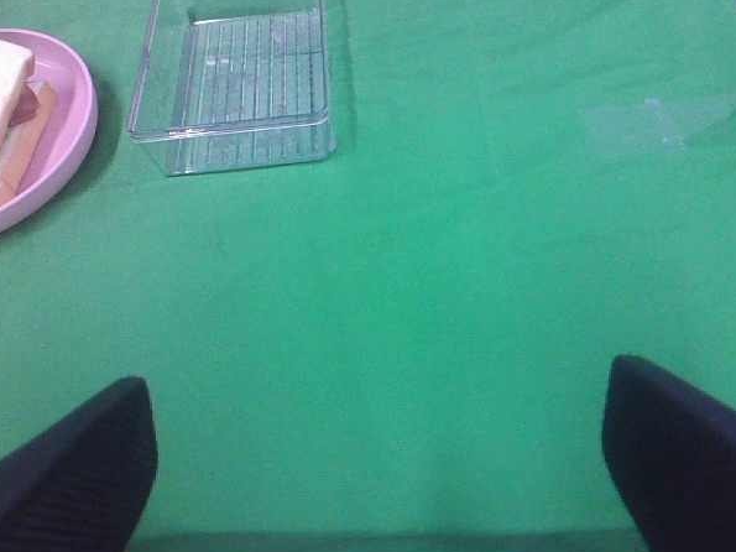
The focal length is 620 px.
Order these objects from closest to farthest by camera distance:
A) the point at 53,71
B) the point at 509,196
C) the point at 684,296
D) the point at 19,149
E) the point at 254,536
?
the point at 254,536 < the point at 684,296 < the point at 509,196 < the point at 19,149 < the point at 53,71

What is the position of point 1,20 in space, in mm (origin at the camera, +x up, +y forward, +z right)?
(228, 547, -326)

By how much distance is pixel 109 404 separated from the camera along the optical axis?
4.11 inches

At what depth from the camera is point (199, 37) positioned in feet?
1.68

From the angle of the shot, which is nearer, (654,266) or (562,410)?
(562,410)

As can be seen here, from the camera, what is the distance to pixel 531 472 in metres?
0.32

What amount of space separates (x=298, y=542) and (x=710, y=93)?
0.40m

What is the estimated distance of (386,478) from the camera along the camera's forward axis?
0.32m

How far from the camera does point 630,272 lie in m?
0.37

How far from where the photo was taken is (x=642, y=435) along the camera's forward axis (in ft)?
0.35

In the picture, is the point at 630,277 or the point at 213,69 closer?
the point at 630,277

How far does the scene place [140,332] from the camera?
0.37 meters

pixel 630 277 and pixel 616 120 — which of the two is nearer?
pixel 630 277

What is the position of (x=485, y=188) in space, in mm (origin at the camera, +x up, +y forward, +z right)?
(58, 408, 78)

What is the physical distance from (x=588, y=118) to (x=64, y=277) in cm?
36.7

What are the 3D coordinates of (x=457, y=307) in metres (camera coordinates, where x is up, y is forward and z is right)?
(-0.019, 0.365, 0.053)

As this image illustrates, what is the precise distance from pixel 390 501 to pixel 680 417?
241 millimetres

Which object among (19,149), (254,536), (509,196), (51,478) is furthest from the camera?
(19,149)

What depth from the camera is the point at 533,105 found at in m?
0.44

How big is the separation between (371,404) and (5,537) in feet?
0.89

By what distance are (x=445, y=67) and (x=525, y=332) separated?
8.93 inches

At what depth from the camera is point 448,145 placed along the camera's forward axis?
16.92 inches

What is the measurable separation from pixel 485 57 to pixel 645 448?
1.376ft
